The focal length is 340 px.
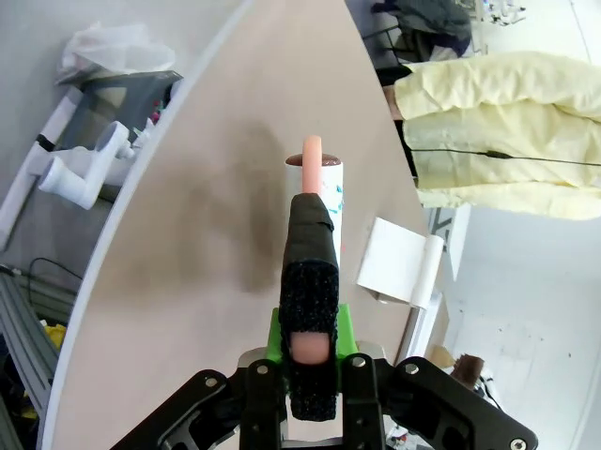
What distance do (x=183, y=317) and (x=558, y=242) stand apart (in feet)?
13.090

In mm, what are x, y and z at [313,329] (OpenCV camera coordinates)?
(2, 28, 107)

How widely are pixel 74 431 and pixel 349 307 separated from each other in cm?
37.6

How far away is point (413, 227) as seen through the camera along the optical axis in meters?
0.682

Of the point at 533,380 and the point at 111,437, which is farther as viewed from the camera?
the point at 533,380

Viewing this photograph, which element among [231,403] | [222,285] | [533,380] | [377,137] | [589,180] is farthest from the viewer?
[533,380]

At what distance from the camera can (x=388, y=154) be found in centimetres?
48.0

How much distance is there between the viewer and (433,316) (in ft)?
3.537

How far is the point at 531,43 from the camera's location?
2.262m

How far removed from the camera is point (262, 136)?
25.0 centimetres

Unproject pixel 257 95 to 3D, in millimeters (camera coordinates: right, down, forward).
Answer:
(-37, -111, 236)

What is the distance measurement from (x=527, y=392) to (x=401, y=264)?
3870 millimetres

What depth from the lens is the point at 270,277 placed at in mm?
295

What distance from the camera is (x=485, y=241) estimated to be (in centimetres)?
372.8

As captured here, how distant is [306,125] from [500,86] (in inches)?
23.49

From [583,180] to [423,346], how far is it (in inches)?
28.89

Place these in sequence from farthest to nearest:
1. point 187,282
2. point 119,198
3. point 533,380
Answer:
point 533,380 → point 187,282 → point 119,198

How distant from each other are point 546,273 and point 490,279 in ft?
2.458

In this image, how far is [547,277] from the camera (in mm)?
3444

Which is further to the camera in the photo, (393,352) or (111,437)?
(393,352)

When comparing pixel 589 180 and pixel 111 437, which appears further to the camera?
pixel 589 180

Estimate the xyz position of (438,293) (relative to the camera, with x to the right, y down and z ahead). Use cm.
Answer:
(44.5, 17.4, 108.6)

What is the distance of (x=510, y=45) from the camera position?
2.401m
